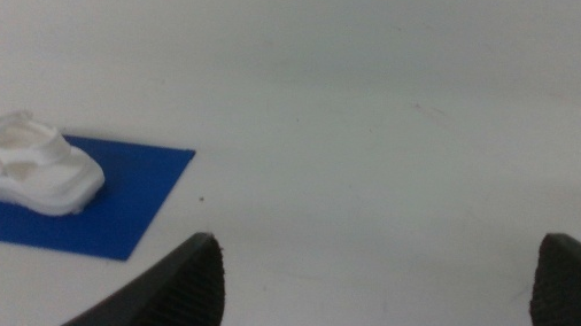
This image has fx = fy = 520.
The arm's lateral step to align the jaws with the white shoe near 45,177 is 0.201 m to the left.
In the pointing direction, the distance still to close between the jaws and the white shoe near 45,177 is 0.197 m.
